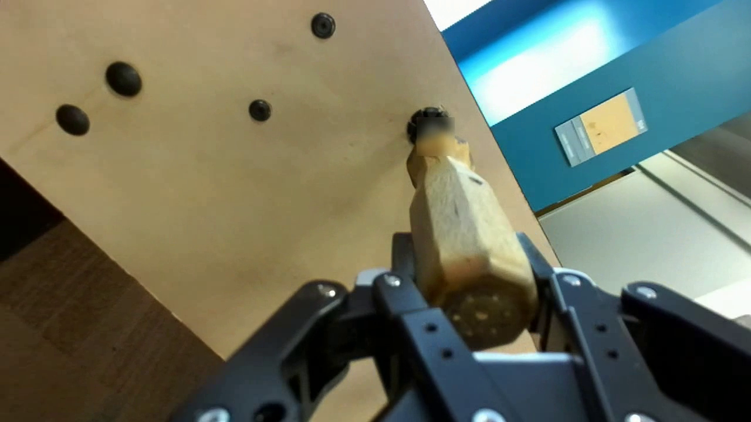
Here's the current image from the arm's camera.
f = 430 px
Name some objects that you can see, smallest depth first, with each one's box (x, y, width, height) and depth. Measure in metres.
black round screw: [311, 12, 25, 27]; 0.253 m
black round screw: [106, 62, 36, 35]; 0.269 m
black round screw: [248, 99, 23, 23]; 0.278 m
black round screw: [56, 104, 34, 32]; 0.282 m
blue cabinet: [458, 0, 293, 210]; 1.866 m

